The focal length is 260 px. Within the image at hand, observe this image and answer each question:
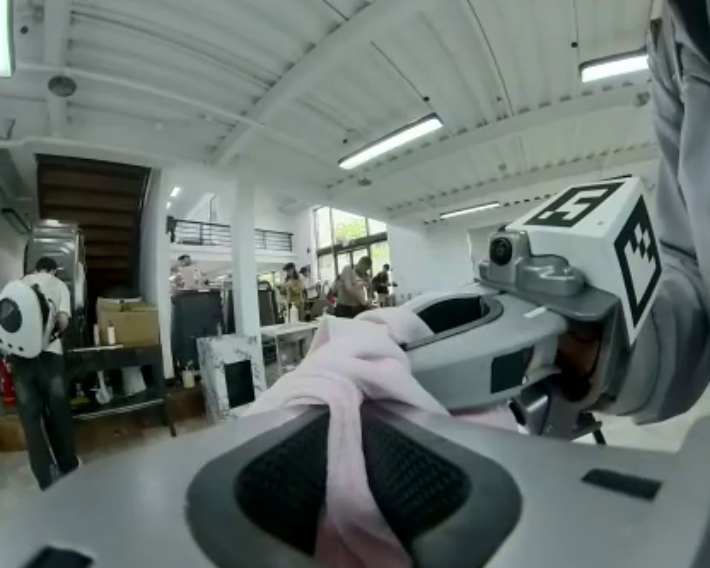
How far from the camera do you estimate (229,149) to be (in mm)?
2272

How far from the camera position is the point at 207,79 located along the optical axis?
1504mm

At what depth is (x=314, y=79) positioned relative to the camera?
1.555 m

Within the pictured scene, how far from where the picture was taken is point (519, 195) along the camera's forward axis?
470.1cm

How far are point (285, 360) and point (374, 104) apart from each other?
3126 millimetres

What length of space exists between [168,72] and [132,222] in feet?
6.912

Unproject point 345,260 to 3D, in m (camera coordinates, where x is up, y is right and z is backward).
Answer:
(0.488, -0.190, -5.197)

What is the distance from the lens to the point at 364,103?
6.919 ft

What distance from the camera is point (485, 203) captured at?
451.9 centimetres

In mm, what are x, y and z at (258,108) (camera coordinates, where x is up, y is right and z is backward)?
(1530, -824, -1878)

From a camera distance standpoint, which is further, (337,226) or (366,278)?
(337,226)

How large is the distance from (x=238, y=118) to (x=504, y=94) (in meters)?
2.437

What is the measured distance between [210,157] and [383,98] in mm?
1955

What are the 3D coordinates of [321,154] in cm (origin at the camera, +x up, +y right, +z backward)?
(153.0, -38.3, -281.0)

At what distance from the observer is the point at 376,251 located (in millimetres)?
5084

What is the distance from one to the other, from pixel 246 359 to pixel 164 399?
31.62 inches

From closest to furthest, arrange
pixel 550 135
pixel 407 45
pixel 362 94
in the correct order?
1. pixel 407 45
2. pixel 362 94
3. pixel 550 135

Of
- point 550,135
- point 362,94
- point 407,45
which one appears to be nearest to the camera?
point 407,45

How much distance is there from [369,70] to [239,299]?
2.560 meters

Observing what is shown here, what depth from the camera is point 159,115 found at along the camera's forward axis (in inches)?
67.70

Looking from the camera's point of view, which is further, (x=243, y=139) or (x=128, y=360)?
(x=243, y=139)

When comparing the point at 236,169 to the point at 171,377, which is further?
the point at 236,169

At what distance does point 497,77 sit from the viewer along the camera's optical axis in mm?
1713
